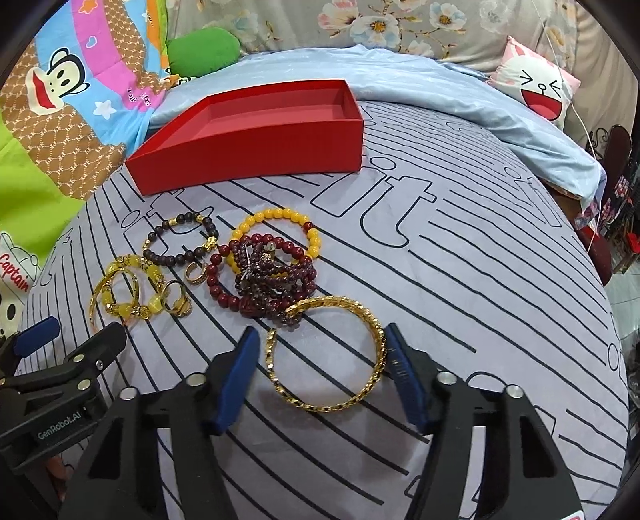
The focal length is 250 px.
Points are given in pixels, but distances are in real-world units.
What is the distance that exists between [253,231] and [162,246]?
81mm

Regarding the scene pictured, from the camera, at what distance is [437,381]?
0.071 m

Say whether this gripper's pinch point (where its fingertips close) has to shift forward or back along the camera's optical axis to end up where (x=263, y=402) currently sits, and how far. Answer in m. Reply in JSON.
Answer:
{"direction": "back", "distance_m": 0.023}

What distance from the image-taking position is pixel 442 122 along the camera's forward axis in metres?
0.312

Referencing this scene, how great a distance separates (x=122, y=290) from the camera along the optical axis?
0.488ft

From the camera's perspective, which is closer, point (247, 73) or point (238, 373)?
point (238, 373)

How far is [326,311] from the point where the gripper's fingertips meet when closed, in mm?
15

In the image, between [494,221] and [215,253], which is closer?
[215,253]

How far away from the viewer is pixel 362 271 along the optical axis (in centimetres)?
14.9

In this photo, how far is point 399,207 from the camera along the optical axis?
18.1 centimetres

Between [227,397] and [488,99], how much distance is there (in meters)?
0.751

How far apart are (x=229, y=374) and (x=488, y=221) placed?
0.686 ft

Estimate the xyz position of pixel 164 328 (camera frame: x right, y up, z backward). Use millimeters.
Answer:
(-98, -37, -130)

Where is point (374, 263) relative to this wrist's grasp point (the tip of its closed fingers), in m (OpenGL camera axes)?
(0.032, 0.040, -0.022)

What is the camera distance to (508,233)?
0.161 meters

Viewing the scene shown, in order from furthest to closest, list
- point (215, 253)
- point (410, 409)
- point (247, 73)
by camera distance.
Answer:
point (247, 73), point (215, 253), point (410, 409)

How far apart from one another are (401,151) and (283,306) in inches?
8.44

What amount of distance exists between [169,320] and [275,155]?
15.5cm

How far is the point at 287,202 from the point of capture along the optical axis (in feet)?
0.622

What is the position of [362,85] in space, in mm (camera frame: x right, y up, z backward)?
(72, 319, -340)

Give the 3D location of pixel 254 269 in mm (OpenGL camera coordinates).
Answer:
(-36, 0, -130)

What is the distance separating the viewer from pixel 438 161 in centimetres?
22.7

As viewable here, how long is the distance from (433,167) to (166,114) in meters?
0.508

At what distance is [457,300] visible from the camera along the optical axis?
0.132m

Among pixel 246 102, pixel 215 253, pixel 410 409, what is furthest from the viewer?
pixel 246 102

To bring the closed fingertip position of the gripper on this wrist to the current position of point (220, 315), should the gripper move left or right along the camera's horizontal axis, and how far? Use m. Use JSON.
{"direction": "left", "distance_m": 0.060}

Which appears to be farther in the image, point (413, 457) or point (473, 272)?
point (473, 272)
